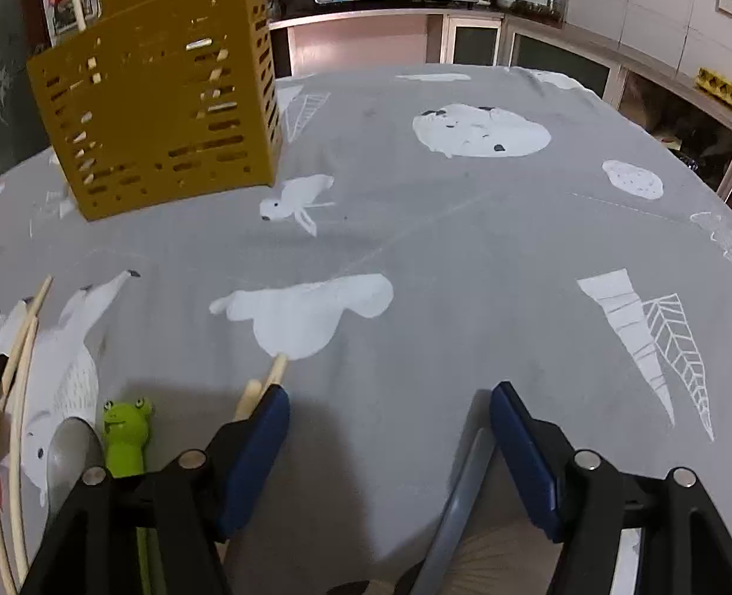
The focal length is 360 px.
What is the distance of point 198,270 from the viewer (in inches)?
6.52

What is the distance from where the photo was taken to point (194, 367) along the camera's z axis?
13.2cm

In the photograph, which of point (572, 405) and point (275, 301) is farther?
point (275, 301)

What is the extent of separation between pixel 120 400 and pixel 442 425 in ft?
0.418

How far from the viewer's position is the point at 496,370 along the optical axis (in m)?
0.127

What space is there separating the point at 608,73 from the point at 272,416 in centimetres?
139.6

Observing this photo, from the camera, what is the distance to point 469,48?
1.155 meters

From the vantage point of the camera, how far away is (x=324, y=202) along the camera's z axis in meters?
0.194

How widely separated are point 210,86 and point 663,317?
265mm

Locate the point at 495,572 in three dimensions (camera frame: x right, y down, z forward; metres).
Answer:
(0.038, 0.084, 0.082)

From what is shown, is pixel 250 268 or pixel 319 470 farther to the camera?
pixel 250 268

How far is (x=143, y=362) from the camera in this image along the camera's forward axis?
133 millimetres

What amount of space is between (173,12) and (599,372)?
10.30 inches

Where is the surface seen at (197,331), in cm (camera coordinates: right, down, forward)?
(-7.2, 1.4, 14.3)

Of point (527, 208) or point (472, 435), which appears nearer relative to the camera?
point (472, 435)

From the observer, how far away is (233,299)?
0.154m

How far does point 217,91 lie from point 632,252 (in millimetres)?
248

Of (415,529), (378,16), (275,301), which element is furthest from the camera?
(378,16)

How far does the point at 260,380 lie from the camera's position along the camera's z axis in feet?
0.422

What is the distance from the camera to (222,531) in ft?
0.202

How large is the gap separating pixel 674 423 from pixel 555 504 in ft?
0.305

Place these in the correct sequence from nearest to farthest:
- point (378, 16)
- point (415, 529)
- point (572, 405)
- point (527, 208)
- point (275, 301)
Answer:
1. point (415, 529)
2. point (572, 405)
3. point (275, 301)
4. point (527, 208)
5. point (378, 16)

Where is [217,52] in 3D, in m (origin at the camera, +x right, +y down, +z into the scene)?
(-0.080, -0.127, 0.148)
